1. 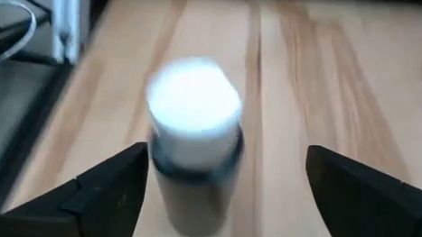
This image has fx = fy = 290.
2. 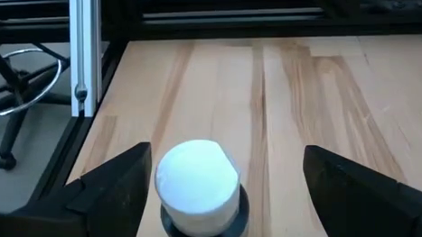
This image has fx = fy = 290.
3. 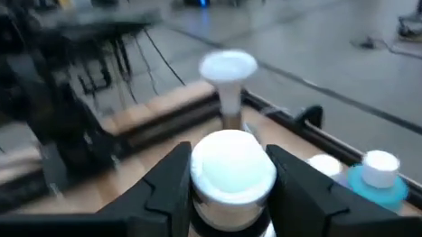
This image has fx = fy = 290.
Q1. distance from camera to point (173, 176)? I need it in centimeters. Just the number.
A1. 7.8

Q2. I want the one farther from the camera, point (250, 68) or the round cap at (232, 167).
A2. point (250, 68)

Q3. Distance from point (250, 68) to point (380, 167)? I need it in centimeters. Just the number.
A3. 24.2

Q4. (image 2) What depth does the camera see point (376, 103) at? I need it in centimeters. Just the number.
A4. 23.4

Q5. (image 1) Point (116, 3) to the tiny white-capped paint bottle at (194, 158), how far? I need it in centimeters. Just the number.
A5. 23.8

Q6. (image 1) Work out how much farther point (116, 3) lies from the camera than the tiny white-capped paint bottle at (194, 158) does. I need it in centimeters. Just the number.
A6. 18.5

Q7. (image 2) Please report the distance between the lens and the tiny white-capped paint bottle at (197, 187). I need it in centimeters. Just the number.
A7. 9.1

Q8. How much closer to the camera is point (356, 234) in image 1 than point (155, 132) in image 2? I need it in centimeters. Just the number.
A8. 15.3

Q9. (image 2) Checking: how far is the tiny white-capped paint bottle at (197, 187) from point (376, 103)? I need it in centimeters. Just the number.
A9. 19.8

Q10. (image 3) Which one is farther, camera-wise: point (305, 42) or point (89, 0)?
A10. point (305, 42)

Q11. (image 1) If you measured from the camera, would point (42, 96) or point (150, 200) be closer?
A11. point (150, 200)

